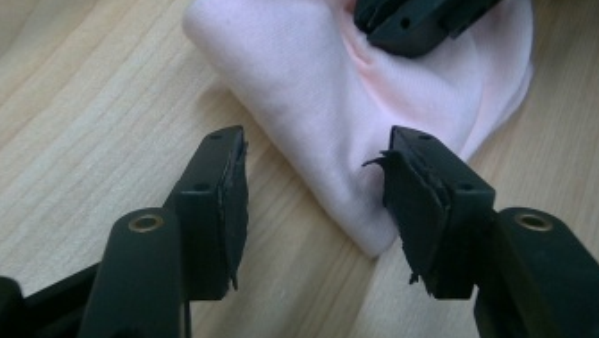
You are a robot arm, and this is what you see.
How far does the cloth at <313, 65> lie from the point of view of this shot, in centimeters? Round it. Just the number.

10

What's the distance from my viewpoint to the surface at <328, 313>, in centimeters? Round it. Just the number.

10

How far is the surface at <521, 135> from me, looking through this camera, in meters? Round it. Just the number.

0.13

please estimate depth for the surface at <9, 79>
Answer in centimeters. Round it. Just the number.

11

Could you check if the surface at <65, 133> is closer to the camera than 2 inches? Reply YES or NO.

NO

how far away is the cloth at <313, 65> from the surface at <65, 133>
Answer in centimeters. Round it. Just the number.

7

